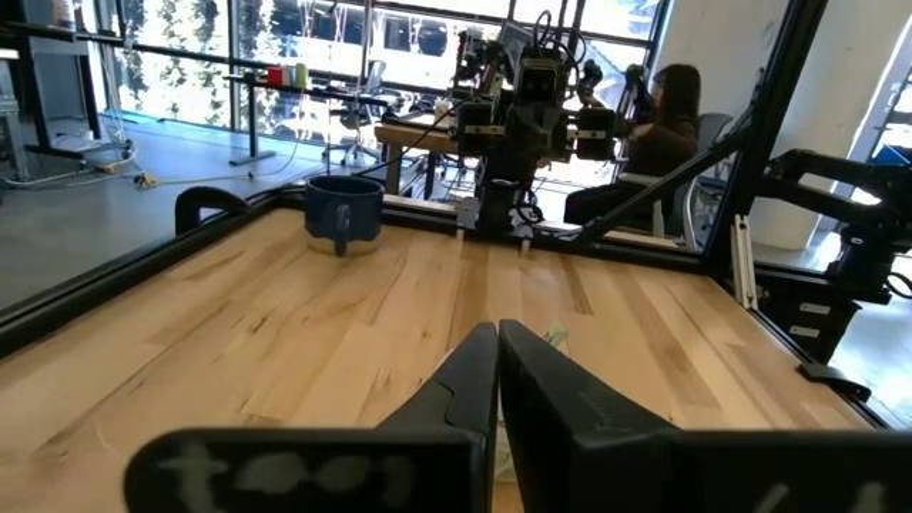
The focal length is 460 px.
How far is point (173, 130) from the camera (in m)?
4.815
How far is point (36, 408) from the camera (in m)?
0.305
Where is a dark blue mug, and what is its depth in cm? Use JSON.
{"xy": [344, 198], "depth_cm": 57.8}
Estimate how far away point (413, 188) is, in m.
2.590
